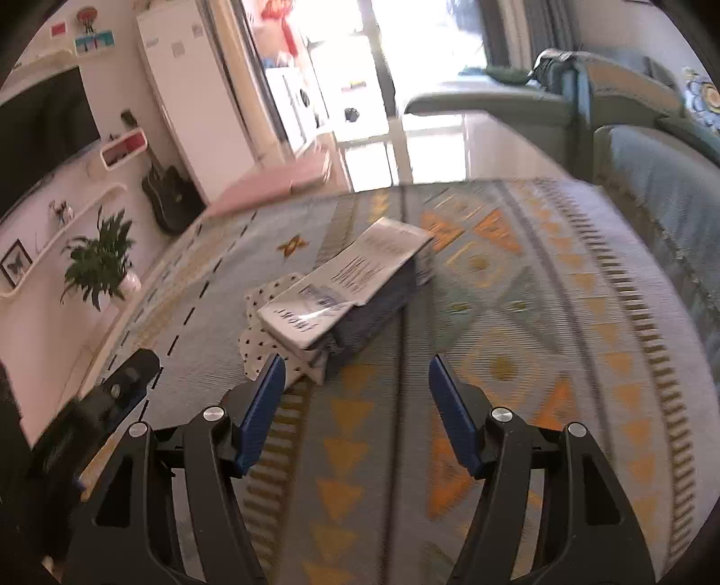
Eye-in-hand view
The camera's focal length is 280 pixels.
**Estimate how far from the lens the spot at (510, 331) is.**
Approx. 0.170 metres.

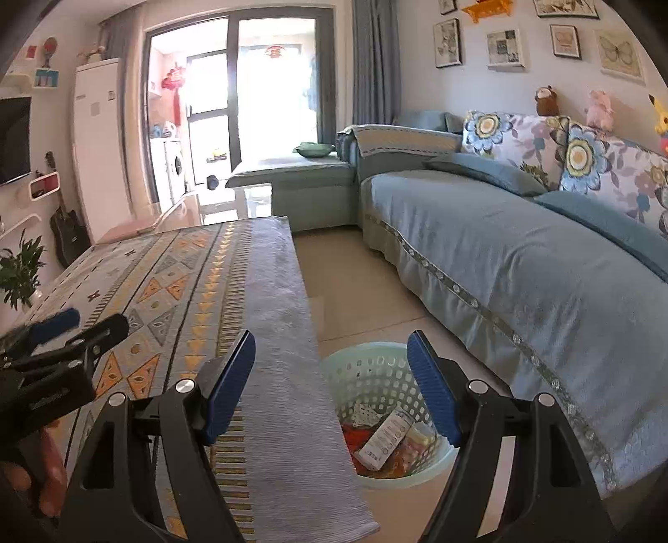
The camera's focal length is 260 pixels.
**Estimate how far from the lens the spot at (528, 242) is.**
Approx. 0.471 metres.

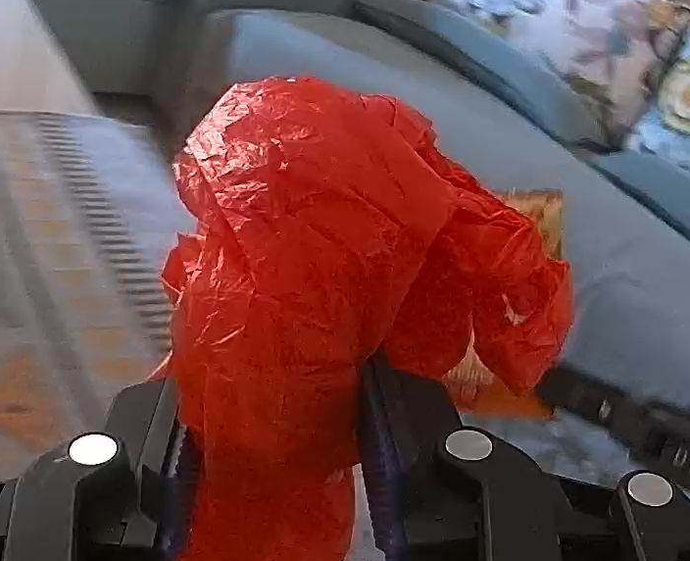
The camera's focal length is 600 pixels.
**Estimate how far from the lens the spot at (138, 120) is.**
Approx. 1.359 metres.

